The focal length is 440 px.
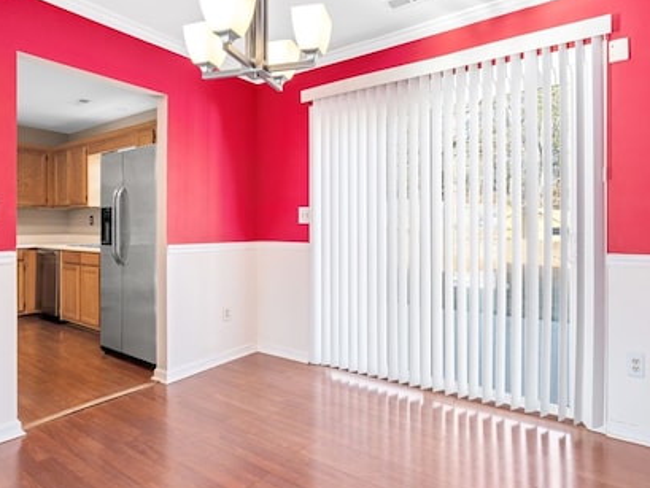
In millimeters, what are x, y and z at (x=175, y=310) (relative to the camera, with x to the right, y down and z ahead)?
(-1149, 505, 3385)

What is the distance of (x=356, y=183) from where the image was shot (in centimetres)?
342

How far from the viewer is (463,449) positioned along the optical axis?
2295mm

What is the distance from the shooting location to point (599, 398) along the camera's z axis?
2494mm

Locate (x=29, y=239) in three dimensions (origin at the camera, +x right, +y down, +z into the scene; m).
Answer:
(-4.02, -0.08, 5.93)

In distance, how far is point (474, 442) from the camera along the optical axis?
2362 millimetres

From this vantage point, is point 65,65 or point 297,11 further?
point 65,65

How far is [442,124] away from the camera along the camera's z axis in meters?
2.95

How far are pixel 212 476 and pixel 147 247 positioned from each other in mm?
2076

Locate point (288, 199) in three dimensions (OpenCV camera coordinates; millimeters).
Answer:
(-329, -403, 3895)

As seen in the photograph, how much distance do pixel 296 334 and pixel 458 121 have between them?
2187 millimetres

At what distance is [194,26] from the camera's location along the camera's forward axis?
1.73 metres

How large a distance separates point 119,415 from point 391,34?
3136 mm

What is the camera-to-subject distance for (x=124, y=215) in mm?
3764

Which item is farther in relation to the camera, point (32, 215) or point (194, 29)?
point (32, 215)

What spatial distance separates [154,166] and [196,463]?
7.36 feet

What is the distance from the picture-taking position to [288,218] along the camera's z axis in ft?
12.8

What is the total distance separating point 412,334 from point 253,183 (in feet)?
6.57

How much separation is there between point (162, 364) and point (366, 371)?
1.54 meters

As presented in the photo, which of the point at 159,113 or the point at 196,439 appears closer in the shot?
the point at 196,439

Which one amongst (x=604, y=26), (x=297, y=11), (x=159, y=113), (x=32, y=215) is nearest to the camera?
(x=297, y=11)

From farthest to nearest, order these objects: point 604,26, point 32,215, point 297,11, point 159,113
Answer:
1. point 32,215
2. point 159,113
3. point 604,26
4. point 297,11

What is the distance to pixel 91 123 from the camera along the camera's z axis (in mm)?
5399
